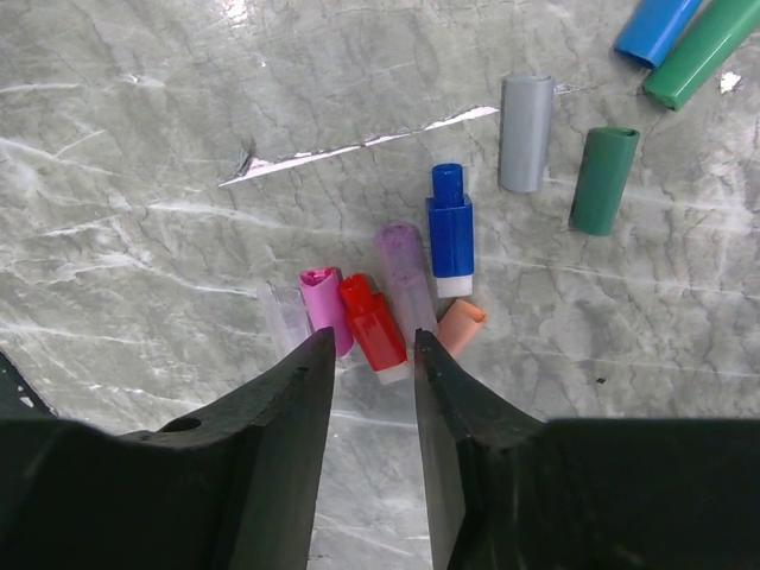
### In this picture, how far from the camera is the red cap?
15.5 centimetres.

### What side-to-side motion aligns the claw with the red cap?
Right 0.2 centimetres.

